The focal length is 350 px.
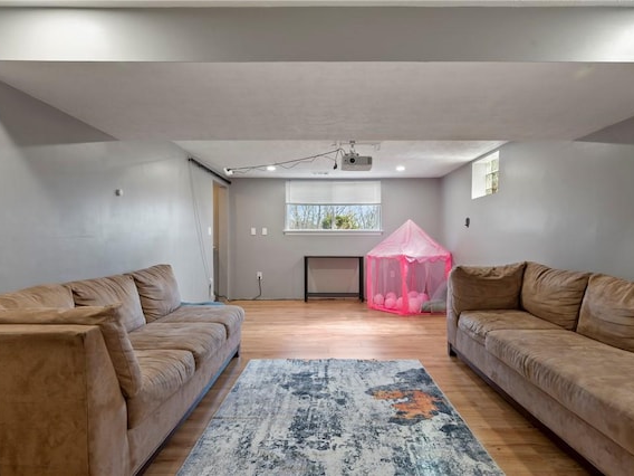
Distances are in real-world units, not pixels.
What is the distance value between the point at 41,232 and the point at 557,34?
3.03 meters

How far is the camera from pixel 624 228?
241cm

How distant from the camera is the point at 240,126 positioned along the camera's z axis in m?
2.66

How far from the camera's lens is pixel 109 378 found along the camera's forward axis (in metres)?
1.40

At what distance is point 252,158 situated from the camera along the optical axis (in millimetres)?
4723

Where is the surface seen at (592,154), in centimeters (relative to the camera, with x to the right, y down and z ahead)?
(219, -66, 273)

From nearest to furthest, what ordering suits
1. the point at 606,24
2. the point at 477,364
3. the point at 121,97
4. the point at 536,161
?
the point at 606,24
the point at 121,97
the point at 477,364
the point at 536,161

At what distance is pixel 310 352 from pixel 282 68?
2.59 m

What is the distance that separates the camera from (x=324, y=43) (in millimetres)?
1690

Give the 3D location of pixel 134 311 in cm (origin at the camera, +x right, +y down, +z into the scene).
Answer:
(-134, 54, 263)

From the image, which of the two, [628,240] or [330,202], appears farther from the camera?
[330,202]

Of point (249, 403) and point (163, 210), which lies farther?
point (163, 210)

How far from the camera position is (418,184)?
6.33 meters

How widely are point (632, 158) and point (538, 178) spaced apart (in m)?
1.04

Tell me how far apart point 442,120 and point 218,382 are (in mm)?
2600

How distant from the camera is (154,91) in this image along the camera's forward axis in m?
2.04

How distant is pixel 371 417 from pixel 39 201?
2.42 meters

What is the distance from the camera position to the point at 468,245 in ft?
16.7

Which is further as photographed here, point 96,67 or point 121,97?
point 121,97

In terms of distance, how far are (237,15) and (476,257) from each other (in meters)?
4.25

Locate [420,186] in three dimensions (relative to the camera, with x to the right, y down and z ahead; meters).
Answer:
(1.88, -0.94, 6.34)

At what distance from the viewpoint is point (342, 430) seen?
2057 millimetres

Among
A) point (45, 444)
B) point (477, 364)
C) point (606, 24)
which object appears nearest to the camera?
point (45, 444)
